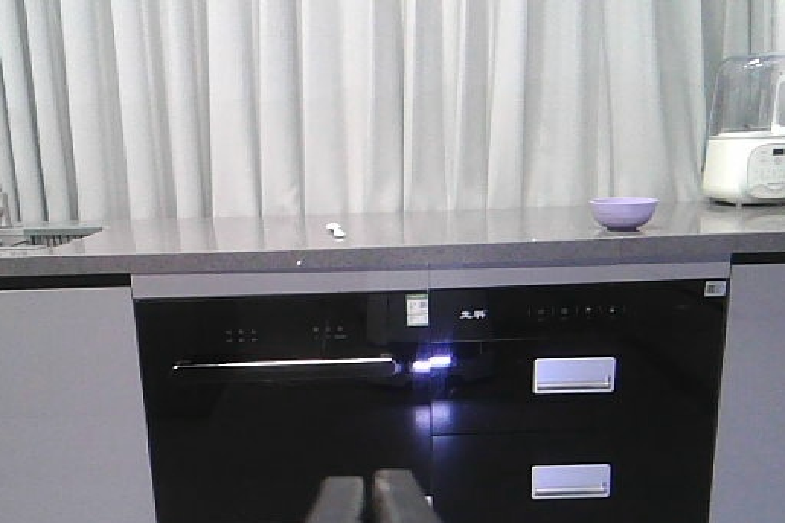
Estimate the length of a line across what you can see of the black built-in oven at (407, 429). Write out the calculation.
Physical size ~ 115.8 cm
Opposite edges: (150, 440), (715, 417)
Apparent size = sqrt((715 - 150)**2 + (440 - 417)**2) = 565 px
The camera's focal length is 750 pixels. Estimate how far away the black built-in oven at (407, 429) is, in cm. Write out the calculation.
Distance from the camera = focal length * physical size / apparent size = 750 * 115.8 / 565 = 153.7 cm
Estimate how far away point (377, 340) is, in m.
1.506
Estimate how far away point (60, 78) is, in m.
2.015
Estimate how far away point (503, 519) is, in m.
1.616
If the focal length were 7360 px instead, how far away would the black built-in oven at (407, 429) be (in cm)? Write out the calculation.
Distance from the camera = focal length * physical size / apparent size = 7360 * 115.8 / 565 = 1508.5 cm
